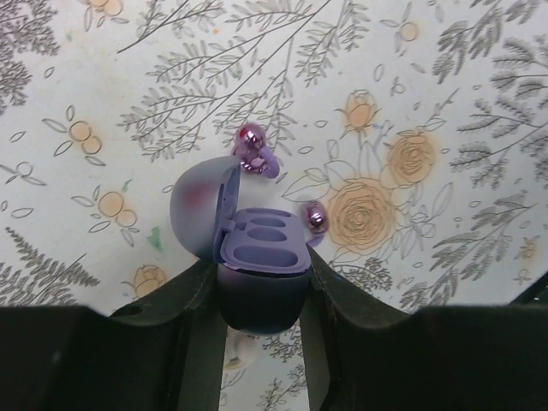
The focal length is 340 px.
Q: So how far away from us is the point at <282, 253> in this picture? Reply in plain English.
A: Roughly 0.099 m.
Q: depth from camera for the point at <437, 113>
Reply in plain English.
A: It's roughly 0.179 m from the lens.
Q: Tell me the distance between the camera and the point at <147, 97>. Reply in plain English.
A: That's 0.158 m.
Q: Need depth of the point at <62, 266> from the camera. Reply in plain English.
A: 0.165 m from the camera.
